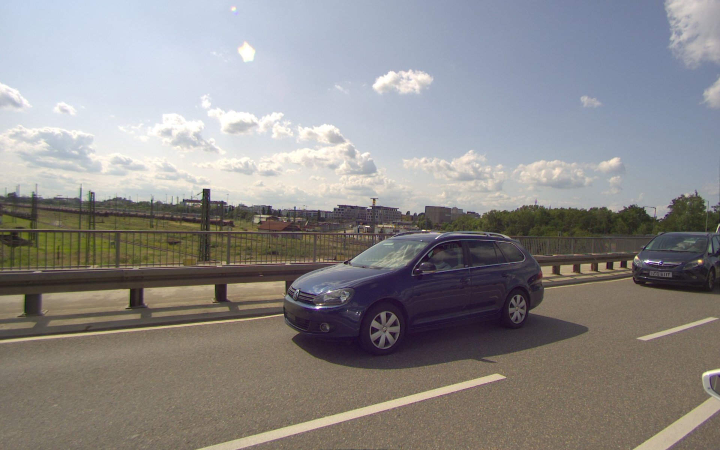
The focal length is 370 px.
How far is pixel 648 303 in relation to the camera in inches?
307

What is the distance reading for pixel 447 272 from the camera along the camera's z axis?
516 cm

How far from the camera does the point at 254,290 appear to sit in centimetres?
747

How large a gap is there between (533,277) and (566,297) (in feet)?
9.70

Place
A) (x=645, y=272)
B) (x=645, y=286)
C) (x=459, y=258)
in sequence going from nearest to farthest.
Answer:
1. (x=459, y=258)
2. (x=645, y=286)
3. (x=645, y=272)

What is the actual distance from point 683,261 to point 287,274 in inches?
435

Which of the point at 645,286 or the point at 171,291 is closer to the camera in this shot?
the point at 171,291

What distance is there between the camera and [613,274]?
12763 millimetres

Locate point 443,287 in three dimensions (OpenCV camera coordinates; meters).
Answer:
(1.09, 0.77, 4.96)

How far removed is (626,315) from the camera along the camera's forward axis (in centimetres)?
665

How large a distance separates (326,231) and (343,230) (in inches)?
22.3

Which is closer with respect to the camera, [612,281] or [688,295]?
[688,295]

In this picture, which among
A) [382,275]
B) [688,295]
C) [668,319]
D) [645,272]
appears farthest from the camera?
[645,272]

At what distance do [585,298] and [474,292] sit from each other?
4.44m

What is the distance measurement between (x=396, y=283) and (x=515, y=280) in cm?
223

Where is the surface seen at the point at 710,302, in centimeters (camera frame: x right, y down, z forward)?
(760, 156, 808)

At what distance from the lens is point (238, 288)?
7316 mm

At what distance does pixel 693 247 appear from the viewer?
1087 cm

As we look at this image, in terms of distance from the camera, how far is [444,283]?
4955mm

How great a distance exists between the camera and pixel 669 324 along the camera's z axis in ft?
20.1

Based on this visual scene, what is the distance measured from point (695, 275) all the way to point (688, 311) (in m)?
4.57

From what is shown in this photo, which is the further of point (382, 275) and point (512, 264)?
point (512, 264)

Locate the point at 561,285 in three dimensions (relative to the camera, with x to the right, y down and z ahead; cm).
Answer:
(543, 151, 1009)
